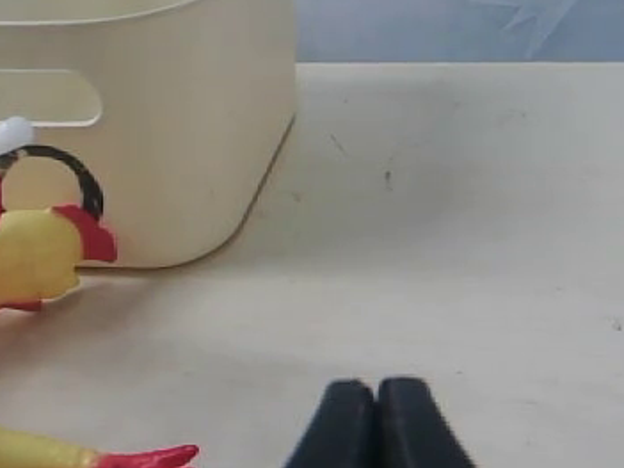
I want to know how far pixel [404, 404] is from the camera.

about 0.107 m

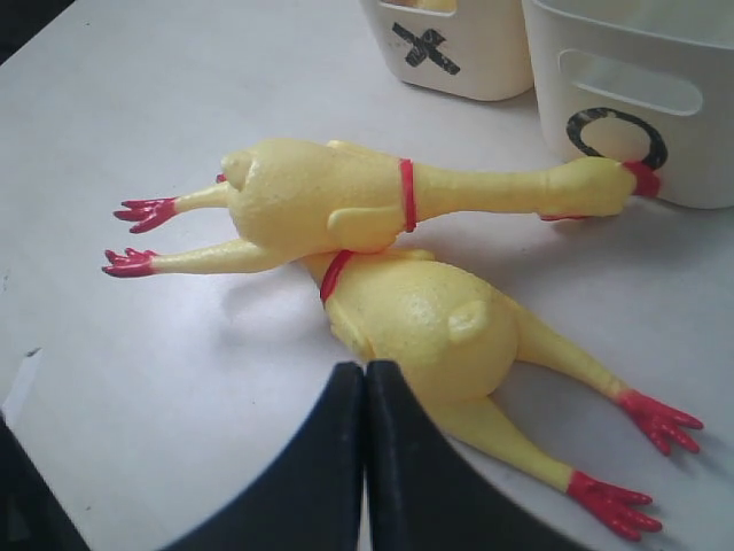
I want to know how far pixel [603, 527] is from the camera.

about 0.297 m

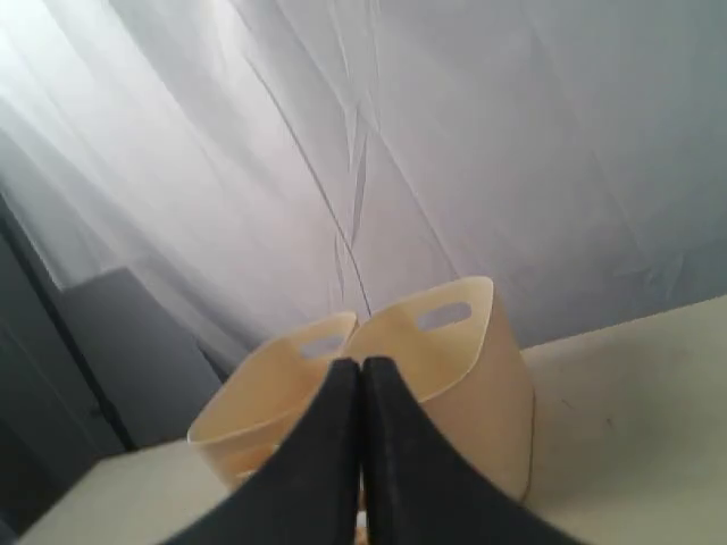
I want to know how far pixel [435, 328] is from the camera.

about 0.714 m

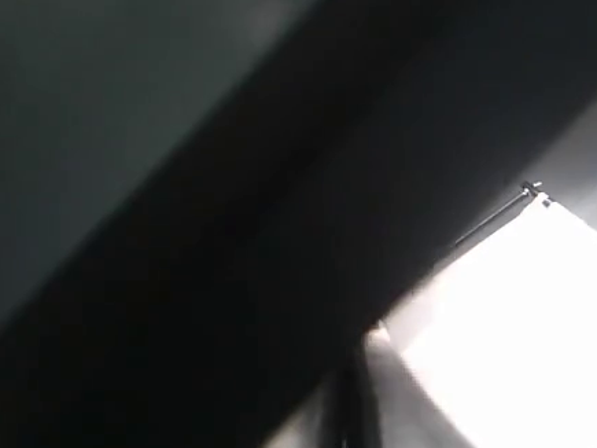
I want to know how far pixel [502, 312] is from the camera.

about 1.269 m

